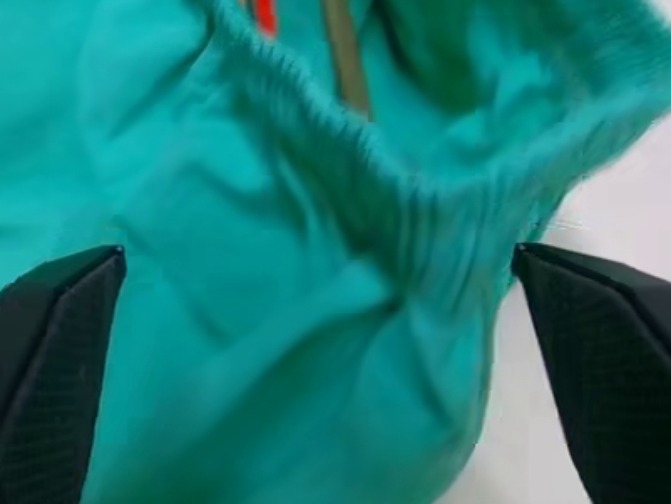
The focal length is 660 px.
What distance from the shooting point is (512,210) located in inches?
4.05

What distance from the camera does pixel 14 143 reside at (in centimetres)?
16.9

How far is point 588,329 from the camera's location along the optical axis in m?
0.09

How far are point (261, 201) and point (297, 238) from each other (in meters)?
0.01

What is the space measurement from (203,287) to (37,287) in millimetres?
55

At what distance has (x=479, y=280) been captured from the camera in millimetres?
109

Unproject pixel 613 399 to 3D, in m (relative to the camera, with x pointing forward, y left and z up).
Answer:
(0.085, -0.033, -0.018)

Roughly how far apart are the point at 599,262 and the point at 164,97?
0.365 ft

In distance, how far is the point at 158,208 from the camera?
0.14m

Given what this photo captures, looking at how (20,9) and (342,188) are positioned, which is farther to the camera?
(20,9)

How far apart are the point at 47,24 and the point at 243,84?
87 mm

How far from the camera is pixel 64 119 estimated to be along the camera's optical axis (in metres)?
0.17

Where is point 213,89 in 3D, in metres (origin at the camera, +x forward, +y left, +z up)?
(0.145, 0.027, 0.037)

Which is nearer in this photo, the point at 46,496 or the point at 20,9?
the point at 46,496

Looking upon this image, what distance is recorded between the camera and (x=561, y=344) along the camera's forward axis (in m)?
0.10

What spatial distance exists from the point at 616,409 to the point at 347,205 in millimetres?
51

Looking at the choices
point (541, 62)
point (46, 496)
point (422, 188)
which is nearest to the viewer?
point (46, 496)

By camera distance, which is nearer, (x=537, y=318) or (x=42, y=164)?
(x=537, y=318)

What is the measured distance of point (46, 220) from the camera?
16.4 cm

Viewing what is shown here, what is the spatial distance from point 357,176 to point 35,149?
0.354 ft

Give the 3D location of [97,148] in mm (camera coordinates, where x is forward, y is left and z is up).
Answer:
(166, 62, 27)

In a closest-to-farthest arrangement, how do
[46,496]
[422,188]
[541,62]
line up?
[46,496] < [422,188] < [541,62]

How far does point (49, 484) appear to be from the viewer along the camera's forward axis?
0.226 feet
